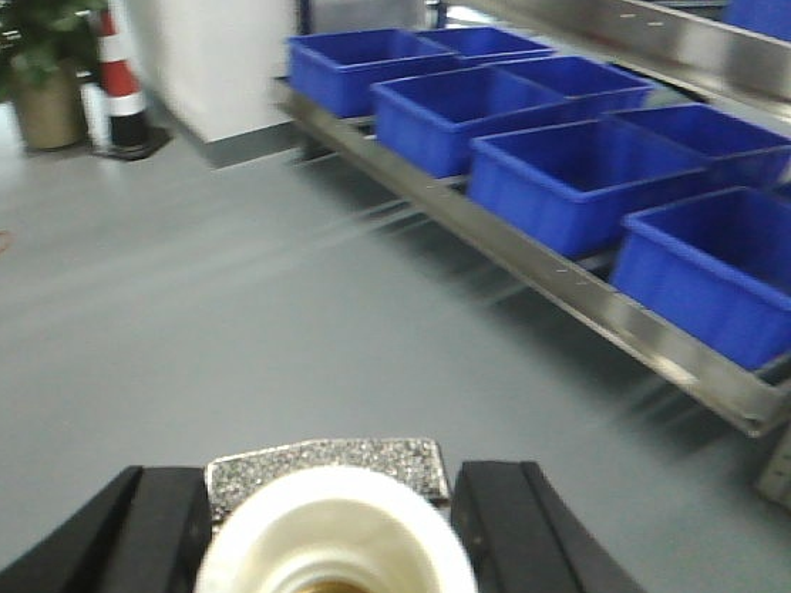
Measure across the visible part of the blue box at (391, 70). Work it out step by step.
Actual size ≈ 54.9 cm
Opposite edges: (290, 79), (457, 65)
Apparent size = √((457 - 290)² + (79 - 65)²) = 168 px
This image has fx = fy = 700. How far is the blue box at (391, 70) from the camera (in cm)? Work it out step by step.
Distance from the camera = focal length × actual size / apparent size = 700 × 54.9 / 168 = 228.8 cm
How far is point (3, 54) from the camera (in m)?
2.580
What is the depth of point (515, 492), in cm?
12.2
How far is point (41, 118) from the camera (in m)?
2.766
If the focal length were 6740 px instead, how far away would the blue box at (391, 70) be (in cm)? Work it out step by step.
Distance from the camera = focal length × actual size / apparent size = 6740 × 54.9 / 168 = 2202.5 cm
